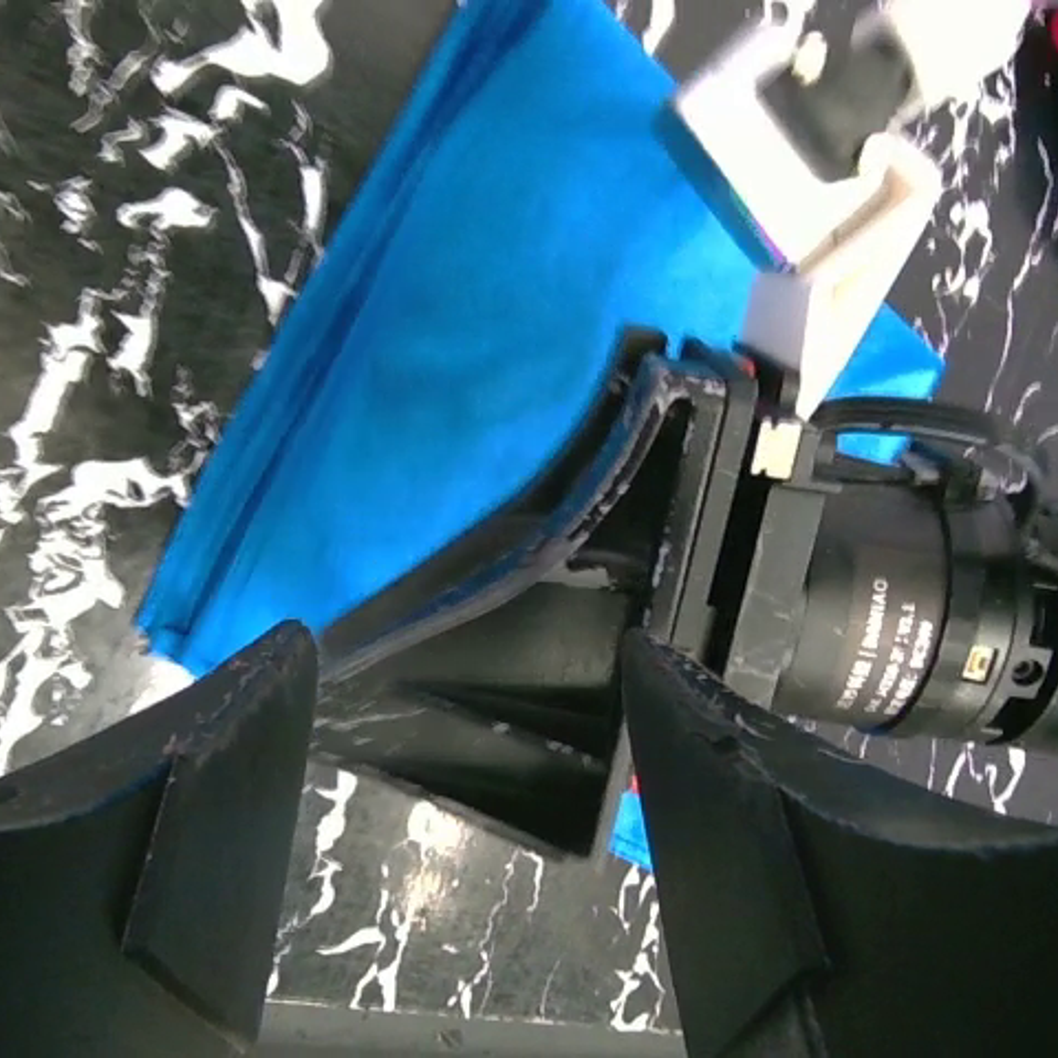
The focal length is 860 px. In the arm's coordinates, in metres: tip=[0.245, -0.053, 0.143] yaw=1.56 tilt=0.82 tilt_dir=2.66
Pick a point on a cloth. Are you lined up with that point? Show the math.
Cloth: pixel (523, 221)
Spot straight below the gripper: (426, 619)
Error right in the picture ≈ 0.078 m
Error up in the picture ≈ 0.101 m
Picture right, in the arm's axes = (cos(yaw), sin(yaw)) = (cos(1.56), sin(1.56)) = (0.011, 1.000)
Picture up, in the arm's axes = (-sin(yaw), cos(yaw)) = (-1.000, 0.011)
Move = error right · picture right + error up · picture up = 0.078 · (0.011, 1.000) + 0.101 · (-1.000, 0.011) = (-0.100, 0.079) m
Goal = tip + move = (0.245, -0.053) + (-0.100, 0.079) = (0.145, 0.026) m
Length of the move = √((-0.100)² + 0.079²) = 0.127 m
Lined up (within 0.02 m)? 0.127 ≥ 0.02, so no
